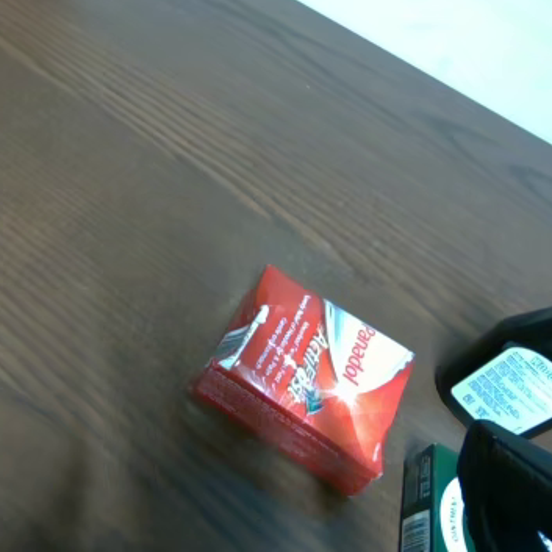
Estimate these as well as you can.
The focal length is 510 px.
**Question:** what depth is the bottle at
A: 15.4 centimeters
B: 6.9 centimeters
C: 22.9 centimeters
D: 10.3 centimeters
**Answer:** C

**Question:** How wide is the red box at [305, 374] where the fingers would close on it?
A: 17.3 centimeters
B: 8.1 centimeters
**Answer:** B

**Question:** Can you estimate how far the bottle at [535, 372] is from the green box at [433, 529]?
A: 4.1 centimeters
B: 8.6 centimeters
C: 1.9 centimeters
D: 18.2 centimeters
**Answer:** B

